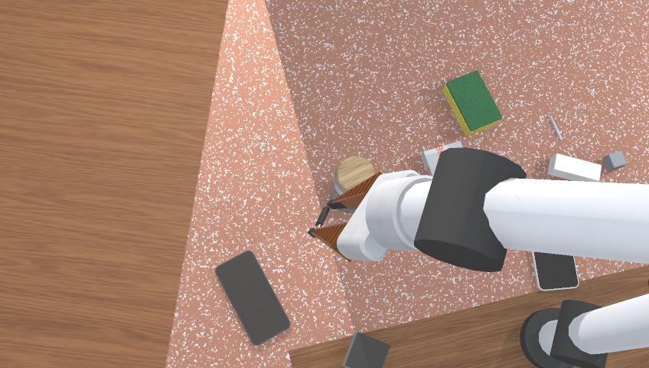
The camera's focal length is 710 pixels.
Between the spot at [543, 185] and the block at pixel [573, 169], the object deeper in the scene is the block at pixel [573, 169].
Between the spot at [471, 261] and the cube at pixel [614, 160], the object deeper in the scene is the cube at pixel [614, 160].
Between the spot at [559, 340] and the sponge at pixel [471, 103], the object deeper in the scene is the sponge at pixel [471, 103].
The photo places the phone at pixel [252, 297] at a depth of 119.6cm.
The depth of the spot at [250, 290] is 119.9cm.
From the viewpoint of this photo, the spot at [581, 268] is 125.4cm away.
Measured from the camera, the spot at [256, 319] is 118.7cm away.
